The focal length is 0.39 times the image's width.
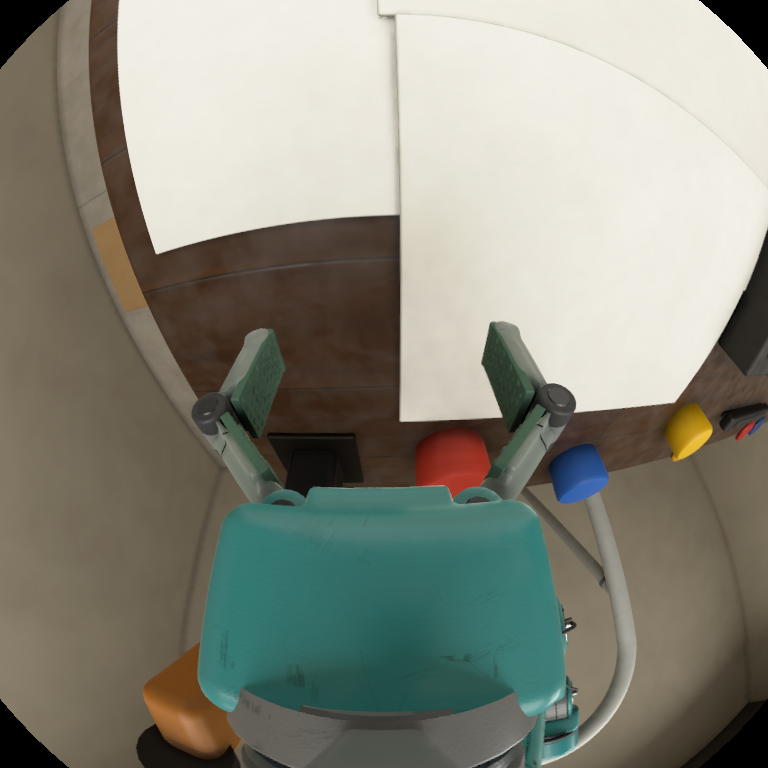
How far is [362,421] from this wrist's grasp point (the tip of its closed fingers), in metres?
0.23

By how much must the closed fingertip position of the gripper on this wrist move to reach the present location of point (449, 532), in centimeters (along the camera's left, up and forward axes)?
(-1.3, -4.6, -8.5)

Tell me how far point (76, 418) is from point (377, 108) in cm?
146.3

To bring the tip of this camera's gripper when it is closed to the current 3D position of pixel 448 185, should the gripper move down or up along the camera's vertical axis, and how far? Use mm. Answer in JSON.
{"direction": "up", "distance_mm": 113}

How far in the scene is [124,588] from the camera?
0.81 meters

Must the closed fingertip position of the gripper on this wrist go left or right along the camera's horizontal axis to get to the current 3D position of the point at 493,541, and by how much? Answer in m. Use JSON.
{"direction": "right", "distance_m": 0.022}

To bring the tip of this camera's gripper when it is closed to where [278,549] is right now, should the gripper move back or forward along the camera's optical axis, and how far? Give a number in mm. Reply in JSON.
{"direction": "back", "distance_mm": 87}

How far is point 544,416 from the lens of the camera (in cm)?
8.7

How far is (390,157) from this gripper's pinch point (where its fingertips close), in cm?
13.1

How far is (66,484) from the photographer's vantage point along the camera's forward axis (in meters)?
0.66

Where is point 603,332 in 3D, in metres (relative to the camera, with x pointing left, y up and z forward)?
(-0.226, 0.053, 0.248)

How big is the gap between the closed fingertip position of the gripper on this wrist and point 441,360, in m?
0.15

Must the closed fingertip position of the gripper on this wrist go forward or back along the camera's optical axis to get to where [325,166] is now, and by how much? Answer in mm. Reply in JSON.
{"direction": "forward", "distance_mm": 24}

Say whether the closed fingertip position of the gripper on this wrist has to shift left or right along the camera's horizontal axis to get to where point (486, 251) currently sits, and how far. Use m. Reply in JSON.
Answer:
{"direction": "right", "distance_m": 0.077}

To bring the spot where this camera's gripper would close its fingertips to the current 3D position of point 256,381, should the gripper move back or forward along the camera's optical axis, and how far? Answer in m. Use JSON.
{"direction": "back", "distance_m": 0.025}

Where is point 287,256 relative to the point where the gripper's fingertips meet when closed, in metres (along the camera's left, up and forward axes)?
(0.075, 0.081, 0.077)

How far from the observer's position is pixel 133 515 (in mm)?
1031

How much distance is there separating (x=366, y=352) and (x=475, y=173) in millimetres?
182

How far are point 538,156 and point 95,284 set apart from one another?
1.59 metres

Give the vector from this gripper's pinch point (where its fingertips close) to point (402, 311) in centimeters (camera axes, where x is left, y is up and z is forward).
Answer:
(-1.6, 4.1, 10.5)
